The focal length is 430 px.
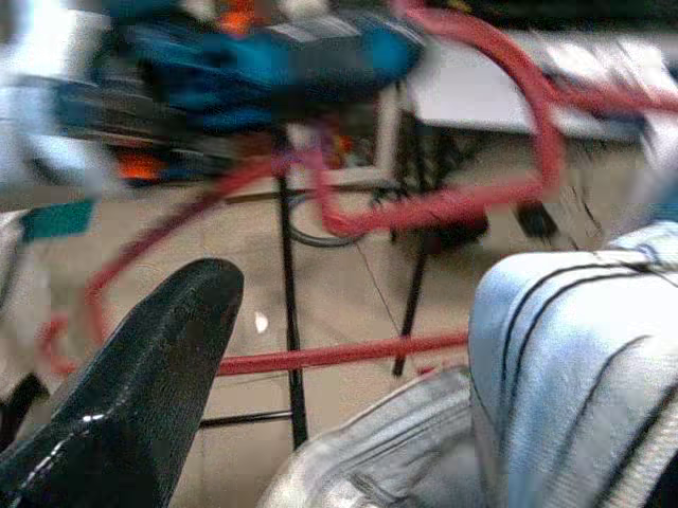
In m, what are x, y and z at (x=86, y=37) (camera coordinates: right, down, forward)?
(-0.075, -0.063, 0.126)

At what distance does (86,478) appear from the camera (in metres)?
0.056

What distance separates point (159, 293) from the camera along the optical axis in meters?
0.085

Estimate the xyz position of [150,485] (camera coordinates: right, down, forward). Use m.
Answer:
(-0.028, 0.035, 0.062)

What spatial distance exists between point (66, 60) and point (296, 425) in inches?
37.12

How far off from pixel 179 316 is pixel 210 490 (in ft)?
3.181

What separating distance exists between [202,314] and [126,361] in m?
0.022

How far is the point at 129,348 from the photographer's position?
0.066 meters

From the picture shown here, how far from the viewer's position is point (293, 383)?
1.024 meters

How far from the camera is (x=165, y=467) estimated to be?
66 mm

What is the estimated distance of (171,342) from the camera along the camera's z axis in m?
0.070

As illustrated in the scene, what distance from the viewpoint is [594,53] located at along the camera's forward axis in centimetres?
79.1

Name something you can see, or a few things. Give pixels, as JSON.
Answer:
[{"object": "cloth", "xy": [572, 360]}]

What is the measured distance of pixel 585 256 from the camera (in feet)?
0.396
